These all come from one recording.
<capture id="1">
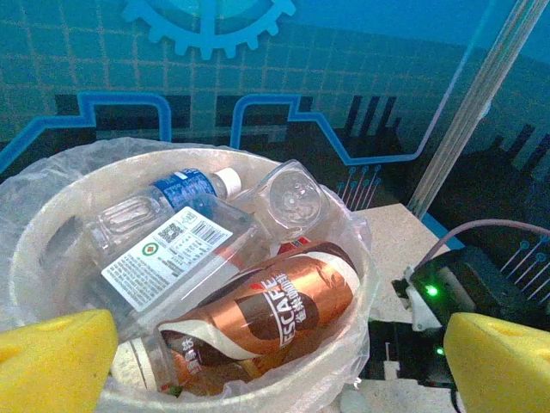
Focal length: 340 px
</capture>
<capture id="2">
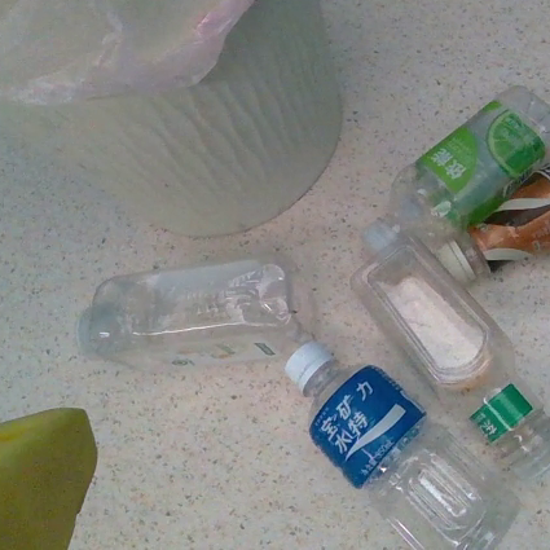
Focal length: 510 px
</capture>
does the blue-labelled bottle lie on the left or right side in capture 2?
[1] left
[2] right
2
